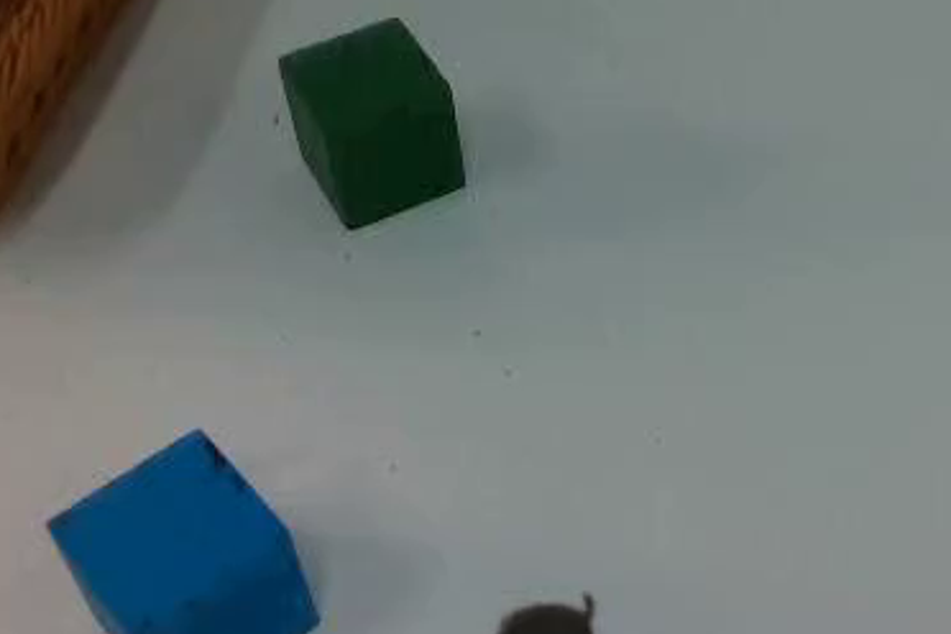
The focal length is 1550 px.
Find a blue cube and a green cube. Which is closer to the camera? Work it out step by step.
Blue cube: at (185, 563), depth: about 42.2 cm
Green cube: at (371, 103), depth: about 55.1 cm
Comparison: 42.2 < 55.1
Closer: blue cube
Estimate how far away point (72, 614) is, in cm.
46.9
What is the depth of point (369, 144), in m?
0.556
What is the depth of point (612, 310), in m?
0.548
